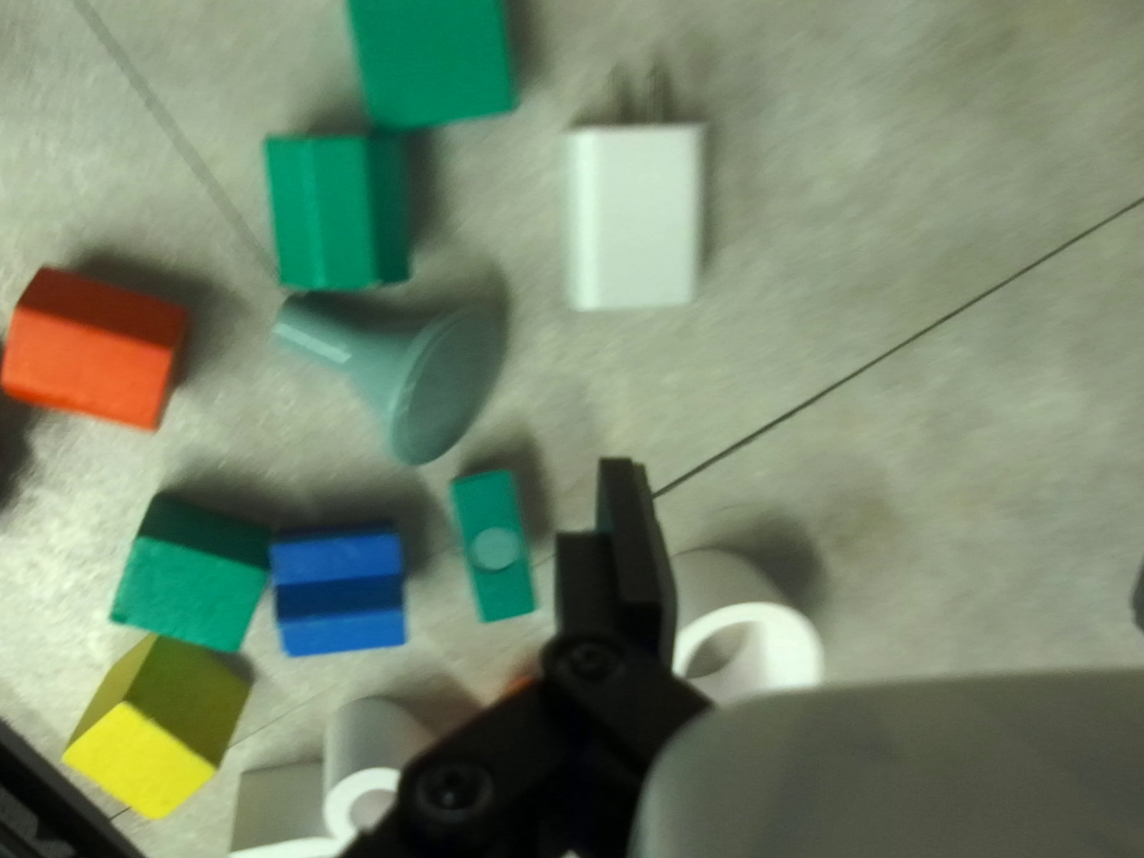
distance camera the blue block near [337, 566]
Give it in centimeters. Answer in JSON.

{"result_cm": 29.0}

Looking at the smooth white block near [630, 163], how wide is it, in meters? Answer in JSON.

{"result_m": 0.041}

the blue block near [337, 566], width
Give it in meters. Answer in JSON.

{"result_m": 0.040}

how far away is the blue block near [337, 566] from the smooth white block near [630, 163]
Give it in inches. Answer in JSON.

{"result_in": 6.0}

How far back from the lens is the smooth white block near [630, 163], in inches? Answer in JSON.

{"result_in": 10.5}

